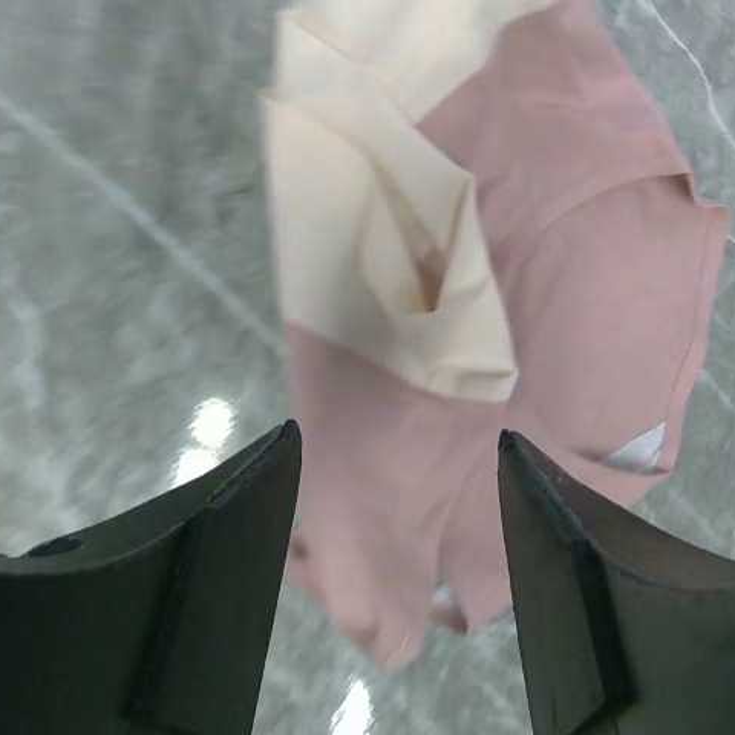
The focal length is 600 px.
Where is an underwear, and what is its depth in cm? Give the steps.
Location: (547, 307)
Endpoints: (288, 338), (709, 313)
Size in the image = √((709 − 288)² + (338 − 313)²) = 422 px
Actual size ≈ 19.5 cm
Distance = focal length × actual size ÷ size in the image = 600 × 19.5 ÷ 422 = 27.7 cm
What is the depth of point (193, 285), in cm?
24.5
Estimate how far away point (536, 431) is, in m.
0.272
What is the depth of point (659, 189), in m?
0.277
